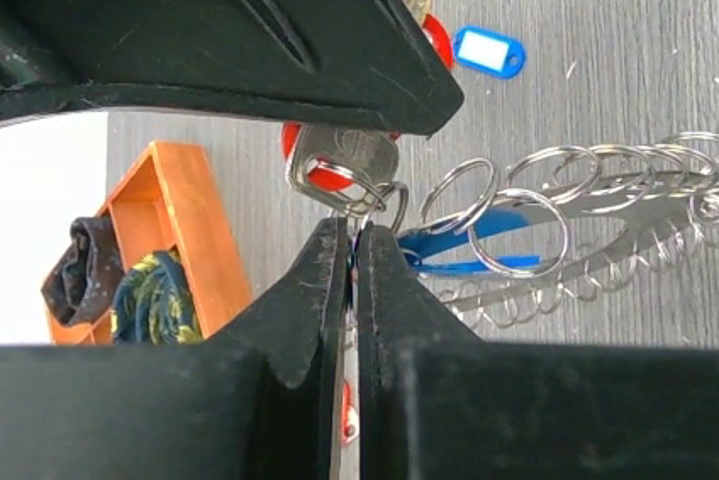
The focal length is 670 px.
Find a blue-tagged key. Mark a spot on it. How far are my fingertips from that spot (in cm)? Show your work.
Where the fingertips would meet: pixel (348, 233), depth ≈ 14.9 cm
Blue-tagged key: pixel (484, 51), depth ≈ 37.5 cm
Forward = object depth - fingertip depth = 37.5 - 14.9 = 22.6 cm
Right of the fingertips ≈ 7.3 cm
Down from the fingertips ≈ -7.7 cm
Straight-line distance = √(forward² + right² + down²) = √(22.6² + 7.3² + (-7.7)²) = 25.0 cm
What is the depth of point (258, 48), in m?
0.122
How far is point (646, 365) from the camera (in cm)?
3.4
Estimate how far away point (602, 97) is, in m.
0.330
